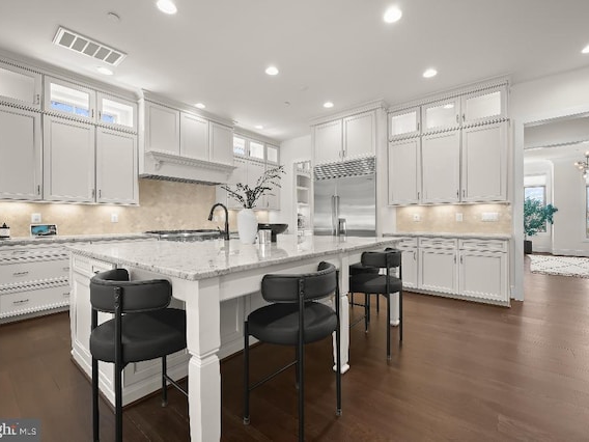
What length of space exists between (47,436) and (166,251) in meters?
1.11

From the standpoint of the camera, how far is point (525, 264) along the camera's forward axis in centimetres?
708

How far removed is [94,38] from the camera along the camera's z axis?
3166mm

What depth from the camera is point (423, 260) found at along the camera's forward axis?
4483mm

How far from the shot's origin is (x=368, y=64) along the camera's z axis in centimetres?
370

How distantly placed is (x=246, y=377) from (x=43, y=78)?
4.45 meters

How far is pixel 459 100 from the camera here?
4332 millimetres

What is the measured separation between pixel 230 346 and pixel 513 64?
463 centimetres

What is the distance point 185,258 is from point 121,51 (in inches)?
122

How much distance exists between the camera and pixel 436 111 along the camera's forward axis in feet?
15.3

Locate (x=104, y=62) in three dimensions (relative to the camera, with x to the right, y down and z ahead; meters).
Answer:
(-2.34, -1.95, 3.67)

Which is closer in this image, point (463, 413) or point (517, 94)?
point (463, 413)

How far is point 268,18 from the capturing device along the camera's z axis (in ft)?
9.29

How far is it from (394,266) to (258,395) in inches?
55.4

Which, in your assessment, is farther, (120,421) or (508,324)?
(508,324)

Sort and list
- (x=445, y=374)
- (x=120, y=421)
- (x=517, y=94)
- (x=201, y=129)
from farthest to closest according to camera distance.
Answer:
(x=201, y=129)
(x=517, y=94)
(x=445, y=374)
(x=120, y=421)

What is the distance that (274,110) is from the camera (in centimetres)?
529

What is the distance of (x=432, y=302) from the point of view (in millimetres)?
4074

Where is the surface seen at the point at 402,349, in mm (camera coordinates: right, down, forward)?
(960, 1130, 2569)

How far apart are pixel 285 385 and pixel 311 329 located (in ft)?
2.46

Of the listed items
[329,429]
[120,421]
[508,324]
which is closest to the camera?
[120,421]

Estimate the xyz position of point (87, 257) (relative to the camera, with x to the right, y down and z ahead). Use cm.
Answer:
(-145, 26, 209)

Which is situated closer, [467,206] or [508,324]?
[508,324]
